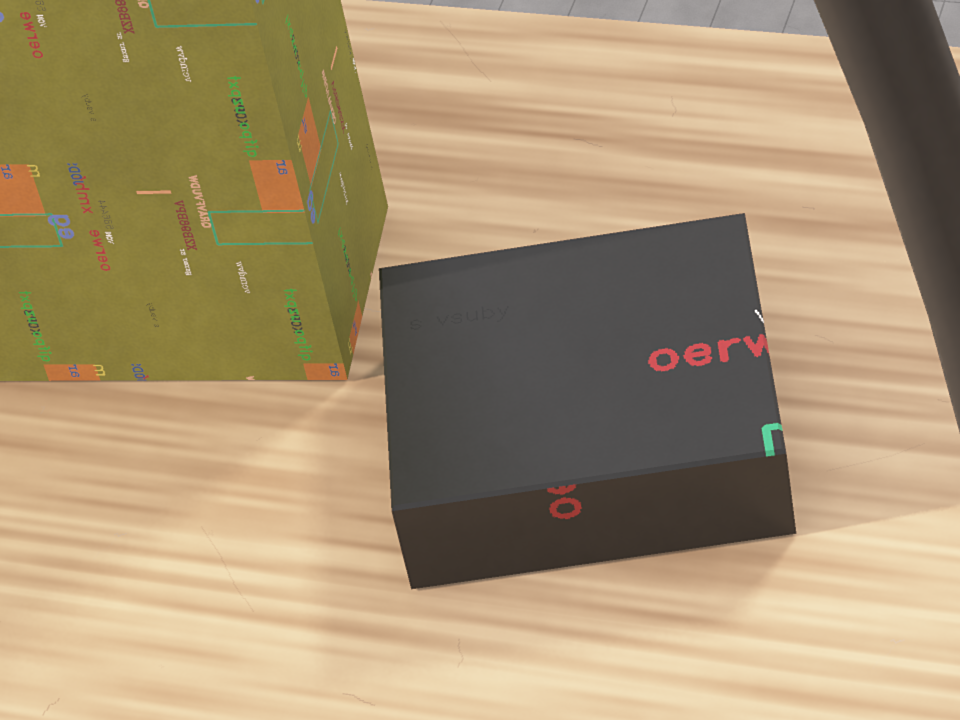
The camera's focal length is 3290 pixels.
Please verify whether the lens is less than 130 cm from the box located at column 581, row 403. True or false? Answer: True
What's the z-distance of the surface at column 168, row 143 from the camera, in cm? Answer: 68.9 cm
The surface at column 918, row 304: more than 30 cm from the lens or not? True or false? Answer: True
Tell me the distance from the viewpoint to the surface at column 463, row 406. (Unit: cm) Answer: 68.6 cm
what depth is the surface at column 596, row 417 at
(Unit: cm) Answer: 67.8 cm
Estimate the true distance between the surface at column 739, row 337 and the box located at column 581, row 403. (Unit: cm) Answer: 3.7 cm
